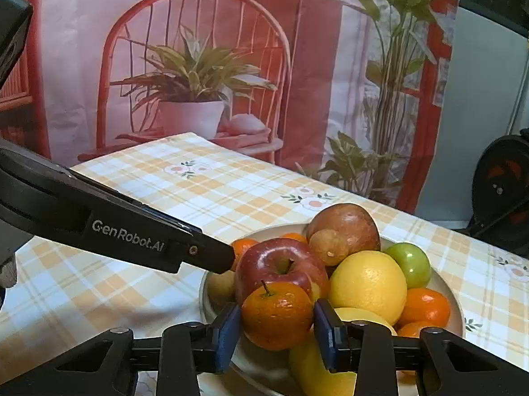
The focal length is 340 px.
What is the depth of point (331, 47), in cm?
68.3
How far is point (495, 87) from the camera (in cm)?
115.3
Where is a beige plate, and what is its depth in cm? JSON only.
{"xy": [264, 369], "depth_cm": 19.5}
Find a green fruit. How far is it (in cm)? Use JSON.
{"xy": [409, 256], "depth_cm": 24.5}
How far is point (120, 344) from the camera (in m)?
0.079
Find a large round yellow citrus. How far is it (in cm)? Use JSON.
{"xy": [369, 280], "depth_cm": 20.7}
